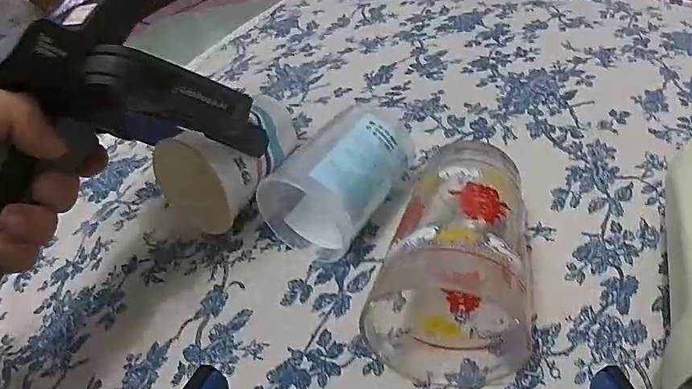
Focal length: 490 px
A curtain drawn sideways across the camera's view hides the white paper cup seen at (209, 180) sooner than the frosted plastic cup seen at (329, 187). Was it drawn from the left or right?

Left.

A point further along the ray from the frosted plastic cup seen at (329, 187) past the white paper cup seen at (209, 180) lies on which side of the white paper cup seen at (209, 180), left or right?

Left.

